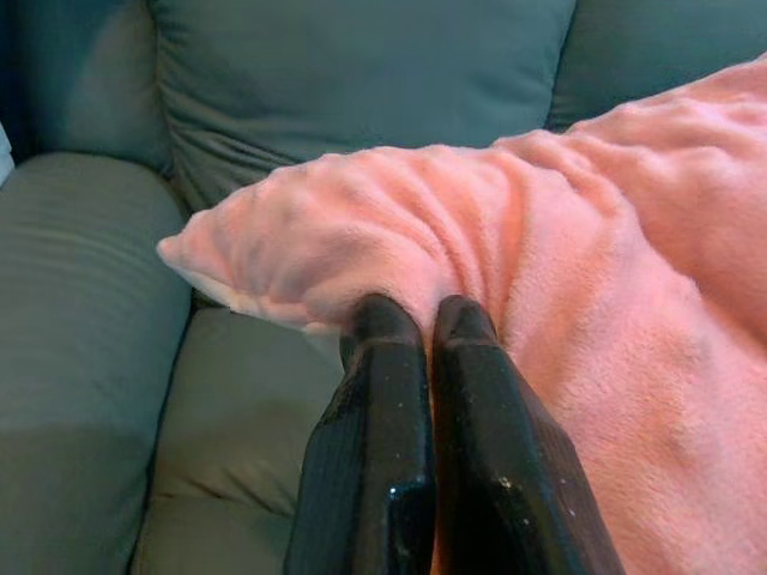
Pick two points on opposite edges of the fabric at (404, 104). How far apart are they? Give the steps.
Actual span ~ 50.3 cm
Edge pixels: (165, 104), (548, 104)
Span in pixels = 548 - 165 = 383 px
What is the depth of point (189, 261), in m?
0.182
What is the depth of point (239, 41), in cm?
51.8
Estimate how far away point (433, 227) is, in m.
0.119
